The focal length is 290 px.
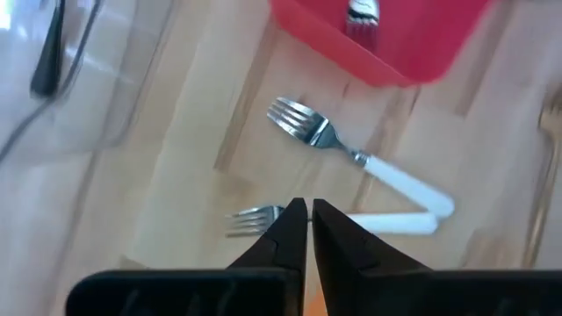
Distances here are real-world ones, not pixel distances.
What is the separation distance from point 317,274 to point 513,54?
0.775 feet

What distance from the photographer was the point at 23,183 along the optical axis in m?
0.224

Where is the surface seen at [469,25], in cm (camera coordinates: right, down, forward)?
(10.6, -7.7, 16.0)

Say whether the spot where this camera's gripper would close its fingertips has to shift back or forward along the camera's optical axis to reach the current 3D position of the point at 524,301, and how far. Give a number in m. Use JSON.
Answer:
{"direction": "back", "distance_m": 0.074}

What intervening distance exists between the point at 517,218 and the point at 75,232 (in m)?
0.364

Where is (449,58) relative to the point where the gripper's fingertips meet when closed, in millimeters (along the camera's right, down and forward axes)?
(84, -77, 51)

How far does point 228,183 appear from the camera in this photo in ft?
0.747

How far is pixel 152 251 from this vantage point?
23.2 centimetres

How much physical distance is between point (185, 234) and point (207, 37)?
0.157 m

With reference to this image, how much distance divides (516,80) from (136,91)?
0.990ft

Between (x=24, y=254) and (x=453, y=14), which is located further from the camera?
(x=24, y=254)

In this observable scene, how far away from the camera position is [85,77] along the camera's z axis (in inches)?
8.58

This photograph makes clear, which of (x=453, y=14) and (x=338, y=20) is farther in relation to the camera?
(x=338, y=20)

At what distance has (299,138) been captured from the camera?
0.703 feet

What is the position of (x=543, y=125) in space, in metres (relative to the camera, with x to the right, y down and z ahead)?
(0.212, -0.029, 0.228)

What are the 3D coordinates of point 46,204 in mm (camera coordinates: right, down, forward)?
(-190, 35, 226)

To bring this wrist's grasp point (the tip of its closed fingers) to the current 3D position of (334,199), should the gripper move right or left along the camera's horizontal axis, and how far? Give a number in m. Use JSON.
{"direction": "right", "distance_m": 0.031}

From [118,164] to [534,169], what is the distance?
33.7 cm

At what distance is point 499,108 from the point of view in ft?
0.744

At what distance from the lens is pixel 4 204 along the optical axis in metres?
0.225

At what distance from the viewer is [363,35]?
21.8 centimetres

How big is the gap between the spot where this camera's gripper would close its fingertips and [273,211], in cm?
12.4

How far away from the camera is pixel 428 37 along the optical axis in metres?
0.208

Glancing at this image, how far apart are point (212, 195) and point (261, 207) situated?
0.133 ft
